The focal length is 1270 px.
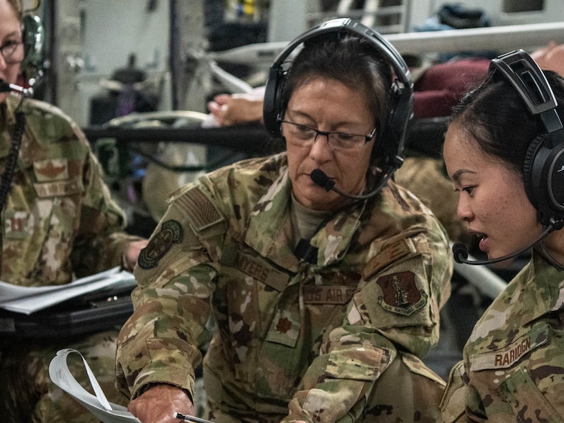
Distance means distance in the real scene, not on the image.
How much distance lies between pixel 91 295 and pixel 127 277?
96mm

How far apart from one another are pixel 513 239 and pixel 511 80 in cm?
24

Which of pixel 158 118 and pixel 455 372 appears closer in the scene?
pixel 455 372

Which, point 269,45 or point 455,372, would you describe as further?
point 269,45

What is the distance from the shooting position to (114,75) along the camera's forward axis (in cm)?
661

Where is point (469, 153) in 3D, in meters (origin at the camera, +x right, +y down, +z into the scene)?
(0.29, -0.09, 1.99)

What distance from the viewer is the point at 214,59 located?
5.66 meters

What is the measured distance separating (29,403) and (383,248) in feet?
3.66

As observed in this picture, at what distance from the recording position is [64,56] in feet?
16.9

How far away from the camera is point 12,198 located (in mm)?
3132

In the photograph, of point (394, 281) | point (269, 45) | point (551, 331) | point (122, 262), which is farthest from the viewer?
point (269, 45)

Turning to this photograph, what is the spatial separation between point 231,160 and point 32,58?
152cm

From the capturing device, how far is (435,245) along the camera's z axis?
2.44 metres

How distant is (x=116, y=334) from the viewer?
3102mm

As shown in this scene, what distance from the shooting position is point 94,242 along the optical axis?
10.7ft

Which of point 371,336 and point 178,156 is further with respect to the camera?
point 178,156

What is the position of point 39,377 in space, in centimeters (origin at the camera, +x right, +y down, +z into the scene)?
(-58, 40, 302)

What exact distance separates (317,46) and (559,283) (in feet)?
2.34

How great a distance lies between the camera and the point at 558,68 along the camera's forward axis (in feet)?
13.6

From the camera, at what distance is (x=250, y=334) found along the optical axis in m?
2.54

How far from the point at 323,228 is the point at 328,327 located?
0.20m

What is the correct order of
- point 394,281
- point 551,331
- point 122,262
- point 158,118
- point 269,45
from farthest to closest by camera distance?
point 269,45 → point 158,118 → point 122,262 → point 394,281 → point 551,331

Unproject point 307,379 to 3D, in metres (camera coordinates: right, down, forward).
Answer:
(0.05, 0.31, 2.31)
